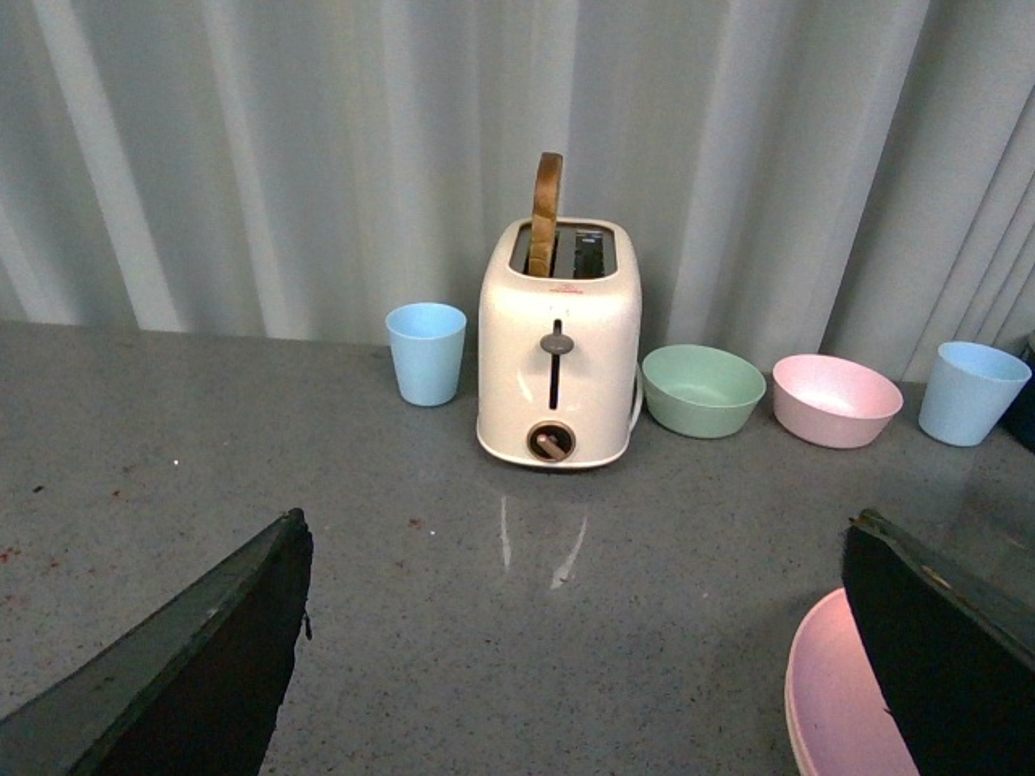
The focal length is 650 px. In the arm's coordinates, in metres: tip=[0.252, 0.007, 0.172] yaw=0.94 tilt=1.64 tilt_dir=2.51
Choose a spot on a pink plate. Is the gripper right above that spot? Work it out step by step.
Pink plate: pixel (825, 744)
Where the gripper would land: below the image
Error right in the image ≈ 0.169 m
Error up in the image ≈ 0.147 m
Image right, in the arm's axes = (cos(yaw), sin(yaw)) = (cos(0.94), sin(0.94)) = (0.590, 0.808)
Image up, in the arm's axes = (-sin(yaw), cos(yaw)) = (-0.808, 0.590)
Move = error right × image right + error up × image up = 0.169 × (0.590, 0.808) + 0.147 × (-0.808, 0.590) = (-0.019, 0.223) m
Target = tip + move = (0.252, 0.007) + (-0.019, 0.223) = (0.233, 0.230) m
Length of the move = √((-0.019)² + 0.223²) = 0.224 m
Lined up (within 0.02 m)? 0.224 ≥ 0.02, so no
